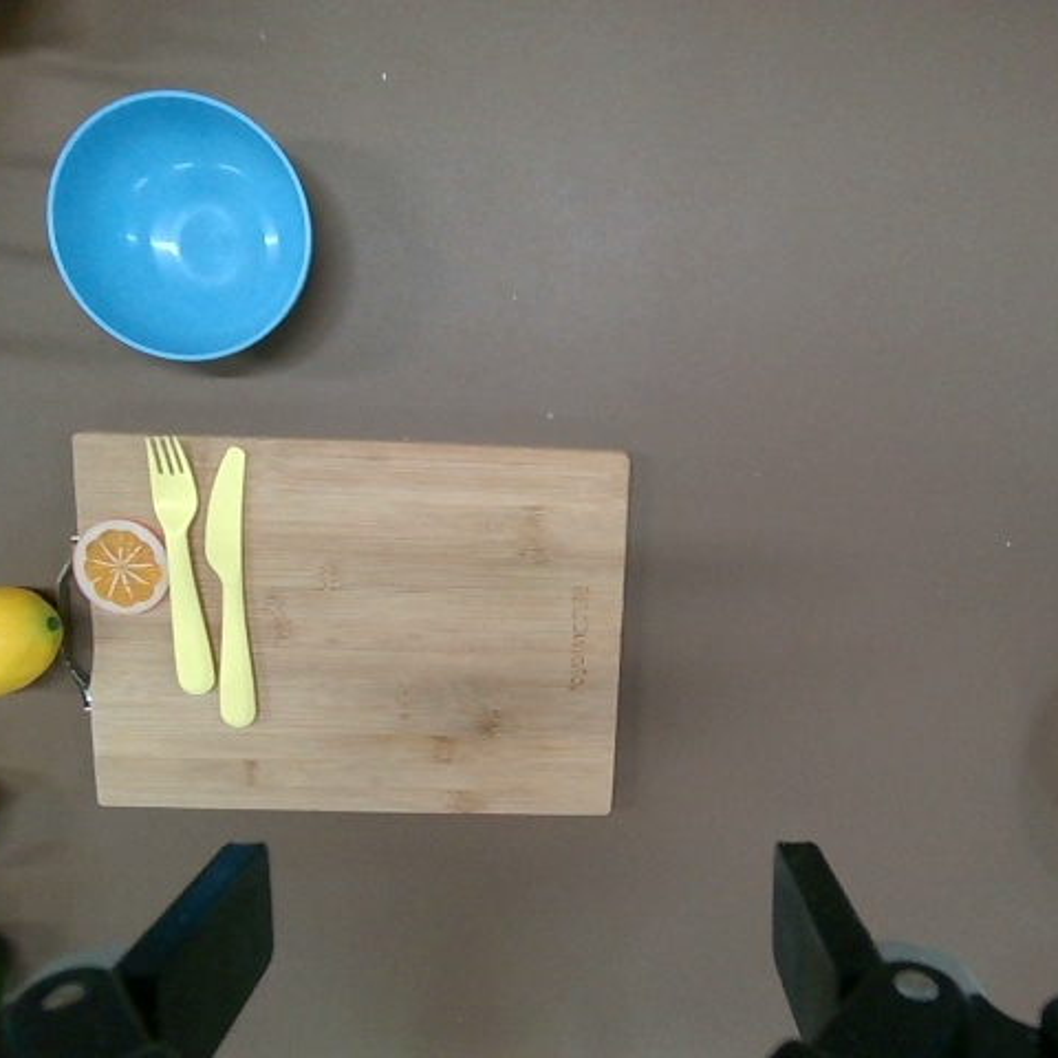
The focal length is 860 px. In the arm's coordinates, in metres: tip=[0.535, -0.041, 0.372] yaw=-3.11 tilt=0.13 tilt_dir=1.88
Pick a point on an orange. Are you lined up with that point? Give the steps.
Orange: pixel (117, 560)
Spot straight below the gripper: (538, 512)
Gap right in the image ≈ -0.251 m
Gap up in the image ≈ -0.020 m
Image right, in the arm's axes = (cos(yaw), sin(yaw)) = (cos(-3.11), sin(-3.11)) = (-1.000, -0.032)
Image up, in the arm's axes = (-sin(yaw), cos(yaw)) = (0.032, -1.000)
Move = gap right × image right + gap up × image up = -0.251 × (-1.000, -0.032) + (-0.020) × (0.032, -1.000) = (0.250, 0.028) m
New position = tip + move = (0.535, -0.041) + (0.250, 0.028) = (0.785, -0.013) m
Distance to move = √(0.250² + 0.028²) = 0.252 m
Lined up (within 0.02 m)? 0.252 ≥ 0.02, so no
